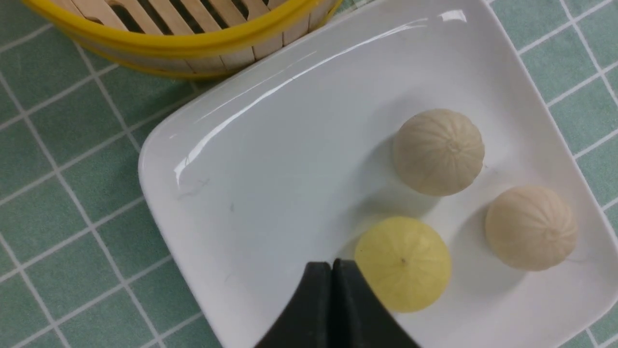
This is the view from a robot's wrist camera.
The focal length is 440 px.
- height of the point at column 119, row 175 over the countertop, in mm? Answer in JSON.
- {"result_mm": 0}
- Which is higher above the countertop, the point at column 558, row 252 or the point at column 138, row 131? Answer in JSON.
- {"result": "point at column 558, row 252"}
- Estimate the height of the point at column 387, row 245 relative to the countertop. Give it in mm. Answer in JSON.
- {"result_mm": 44}
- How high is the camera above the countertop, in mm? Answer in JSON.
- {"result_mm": 283}
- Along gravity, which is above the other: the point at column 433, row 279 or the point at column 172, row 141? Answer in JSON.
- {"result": "point at column 433, row 279"}
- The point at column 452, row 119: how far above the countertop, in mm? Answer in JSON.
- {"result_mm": 47}
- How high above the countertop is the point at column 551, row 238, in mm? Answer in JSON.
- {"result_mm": 54}
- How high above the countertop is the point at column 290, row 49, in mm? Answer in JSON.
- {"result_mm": 25}
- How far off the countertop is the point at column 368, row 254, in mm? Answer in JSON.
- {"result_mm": 39}
